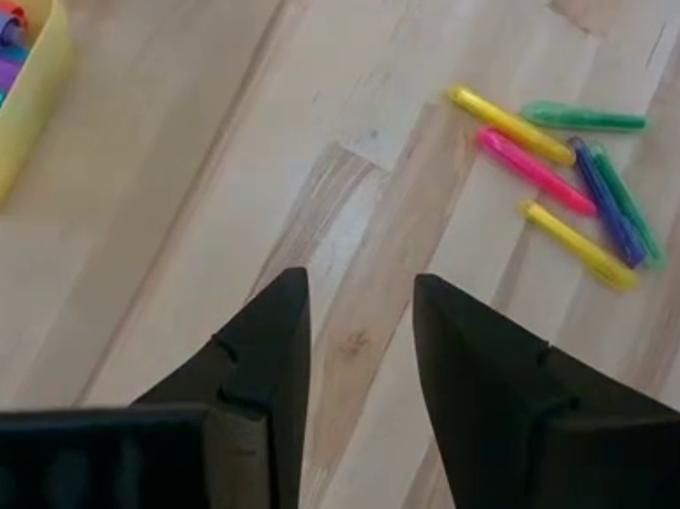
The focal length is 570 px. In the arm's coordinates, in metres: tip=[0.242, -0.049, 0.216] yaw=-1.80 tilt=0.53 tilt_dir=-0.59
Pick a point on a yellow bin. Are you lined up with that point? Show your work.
Yellow bin: at (13, 122)
Where the gripper would land: (260, 285)
Gap right in the picture ≈ -0.120 m
Gap up in the picture ≈ 0.075 m
Picture right, in the arm's axes = (cos(yaw), sin(yaw)) = (cos(-1.80), sin(-1.80)) = (-0.227, -0.974)
Picture up, in the arm's axes = (-sin(yaw), cos(yaw)) = (0.974, -0.227)
Move = gap right · picture right + gap up · picture up = -0.120 · (-0.227, -0.974) + 0.075 · (0.974, -0.227) = (0.100, 0.100) m
New position = tip + move = (0.242, -0.049) + (0.100, 0.100) = (0.342, 0.051) m
Distance to move = √(0.100² + 0.100²) = 0.141 m
Lined up (within 0.02 m)? 0.141 ≥ 0.02, so no
